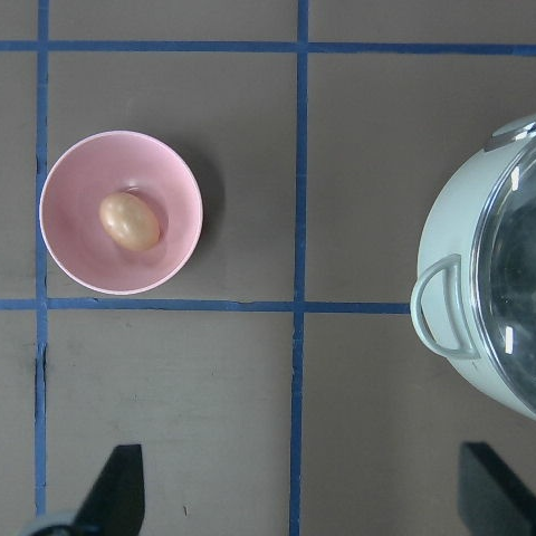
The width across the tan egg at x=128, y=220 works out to 5.8 centimetres.
